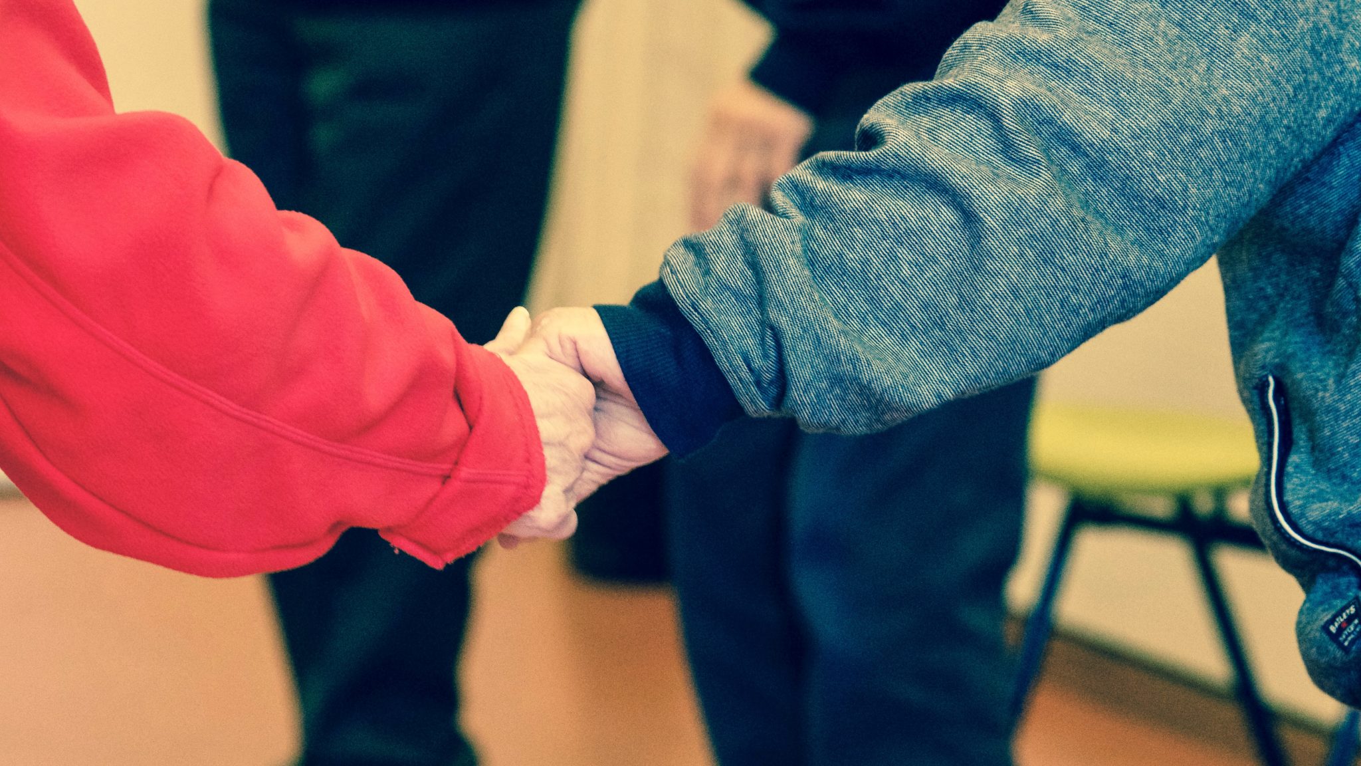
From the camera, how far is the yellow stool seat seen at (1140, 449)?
224.8 centimeters.
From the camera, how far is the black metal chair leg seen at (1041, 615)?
237.1 centimeters.
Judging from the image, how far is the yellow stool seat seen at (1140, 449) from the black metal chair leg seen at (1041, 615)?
32.9 centimeters.
